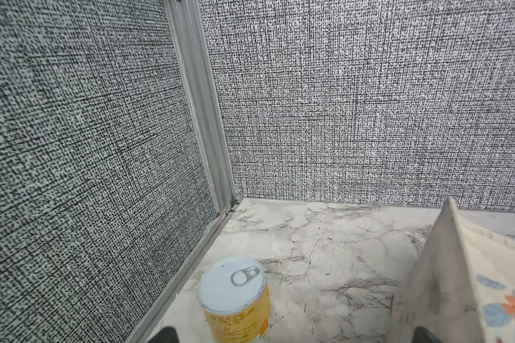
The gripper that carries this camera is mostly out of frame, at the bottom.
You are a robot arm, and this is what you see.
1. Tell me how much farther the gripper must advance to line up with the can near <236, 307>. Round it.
Something like 4 in.
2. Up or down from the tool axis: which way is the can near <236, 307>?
It's down in the gripper's frame.
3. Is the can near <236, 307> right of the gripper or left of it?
Looks like left.
